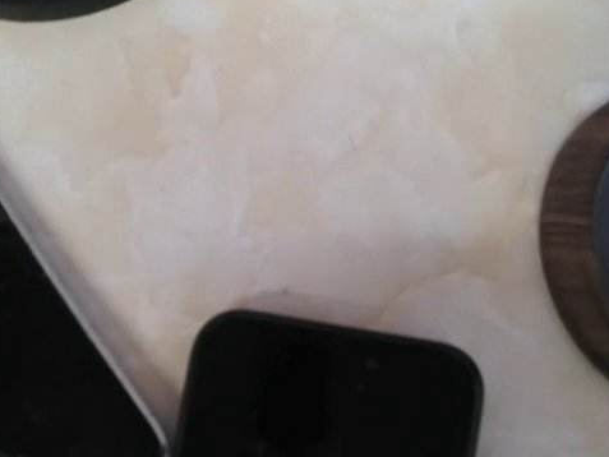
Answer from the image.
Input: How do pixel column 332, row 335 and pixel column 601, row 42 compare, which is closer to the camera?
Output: Pixel column 332, row 335 is closest.
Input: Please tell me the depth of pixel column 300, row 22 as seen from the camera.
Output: The depth is 18.4 cm.
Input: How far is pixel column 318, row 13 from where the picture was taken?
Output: 18.5 cm.
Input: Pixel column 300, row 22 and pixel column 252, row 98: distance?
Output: They're about 2.8 cm apart.
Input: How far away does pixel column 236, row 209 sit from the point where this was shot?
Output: Close to 17.0 cm.
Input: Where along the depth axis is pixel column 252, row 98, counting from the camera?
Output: It's roughly 17.8 cm from the lens.
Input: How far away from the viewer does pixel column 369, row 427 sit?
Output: I'd estimate 15.1 cm.
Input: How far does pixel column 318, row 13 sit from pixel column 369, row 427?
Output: Somewhere around 11.6 cm.
